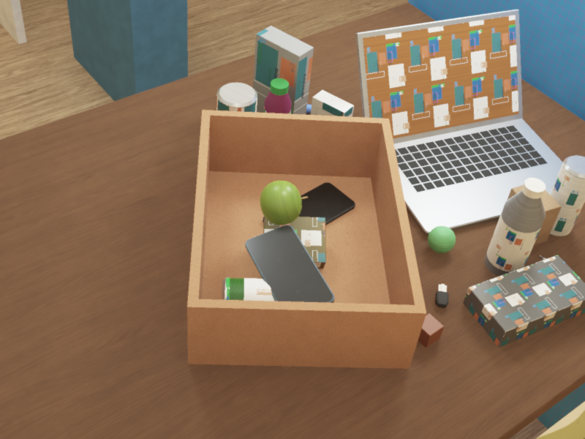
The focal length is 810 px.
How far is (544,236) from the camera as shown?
1293mm

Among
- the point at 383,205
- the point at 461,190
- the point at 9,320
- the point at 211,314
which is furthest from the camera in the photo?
the point at 461,190

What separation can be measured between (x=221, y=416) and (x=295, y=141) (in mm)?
483

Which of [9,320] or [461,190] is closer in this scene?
[9,320]

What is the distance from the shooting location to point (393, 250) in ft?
3.833

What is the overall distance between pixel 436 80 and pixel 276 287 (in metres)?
0.554

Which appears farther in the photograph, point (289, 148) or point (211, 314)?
point (289, 148)

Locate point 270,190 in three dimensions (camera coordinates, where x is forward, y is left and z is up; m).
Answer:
(1.164, 0.031, 0.042)

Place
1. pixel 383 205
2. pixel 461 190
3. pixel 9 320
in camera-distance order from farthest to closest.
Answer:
pixel 461 190 → pixel 383 205 → pixel 9 320

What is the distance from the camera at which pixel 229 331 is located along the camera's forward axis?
1.032 meters

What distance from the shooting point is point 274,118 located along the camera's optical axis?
128.0 centimetres

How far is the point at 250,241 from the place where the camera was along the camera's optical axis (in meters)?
1.152

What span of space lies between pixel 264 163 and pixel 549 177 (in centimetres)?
49.7

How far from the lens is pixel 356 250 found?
1.251 metres

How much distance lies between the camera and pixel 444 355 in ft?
3.691

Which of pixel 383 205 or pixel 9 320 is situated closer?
pixel 9 320

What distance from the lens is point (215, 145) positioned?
131.5 centimetres

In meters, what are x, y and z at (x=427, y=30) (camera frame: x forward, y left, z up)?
(1.406, -0.235, 0.329)

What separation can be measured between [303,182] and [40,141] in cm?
45.2

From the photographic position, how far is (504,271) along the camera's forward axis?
48.48 inches

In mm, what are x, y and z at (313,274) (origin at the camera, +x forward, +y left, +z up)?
(1105, -28, -75)

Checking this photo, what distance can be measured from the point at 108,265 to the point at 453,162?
2.021 feet

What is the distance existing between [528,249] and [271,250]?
385 mm
